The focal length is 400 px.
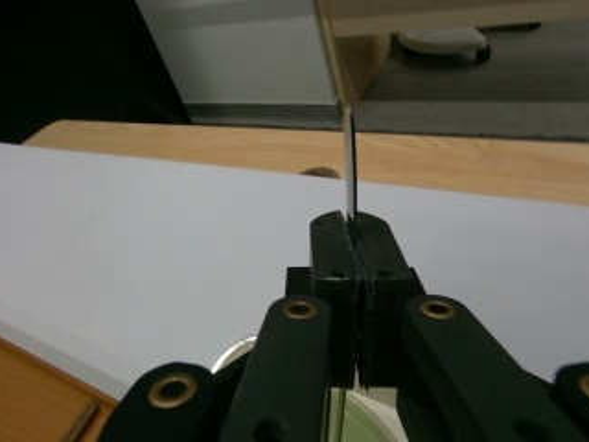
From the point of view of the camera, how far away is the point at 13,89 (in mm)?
1197

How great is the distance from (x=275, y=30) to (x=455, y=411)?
1512mm

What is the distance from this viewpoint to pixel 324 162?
395mm

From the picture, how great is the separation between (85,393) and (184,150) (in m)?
0.312

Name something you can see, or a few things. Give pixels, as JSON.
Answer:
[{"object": "handle", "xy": [348, 166]}]

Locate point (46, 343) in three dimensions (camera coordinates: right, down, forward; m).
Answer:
(-0.180, 0.089, 0.298)

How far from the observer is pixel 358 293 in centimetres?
8.1

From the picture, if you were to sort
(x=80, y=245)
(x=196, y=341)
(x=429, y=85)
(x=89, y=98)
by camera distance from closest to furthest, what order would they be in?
(x=196, y=341) < (x=80, y=245) < (x=89, y=98) < (x=429, y=85)

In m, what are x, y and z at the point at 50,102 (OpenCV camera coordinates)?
(-0.768, -0.375, 1.287)

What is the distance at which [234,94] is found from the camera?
170.3 centimetres

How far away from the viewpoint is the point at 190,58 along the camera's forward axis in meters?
1.660

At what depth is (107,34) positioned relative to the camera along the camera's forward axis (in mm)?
1380

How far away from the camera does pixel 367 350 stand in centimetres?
8.1

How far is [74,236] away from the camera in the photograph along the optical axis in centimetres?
38.9

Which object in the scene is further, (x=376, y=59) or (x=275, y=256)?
(x=376, y=59)

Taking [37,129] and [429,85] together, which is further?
[429,85]

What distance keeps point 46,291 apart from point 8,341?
56mm

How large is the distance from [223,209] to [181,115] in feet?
4.442
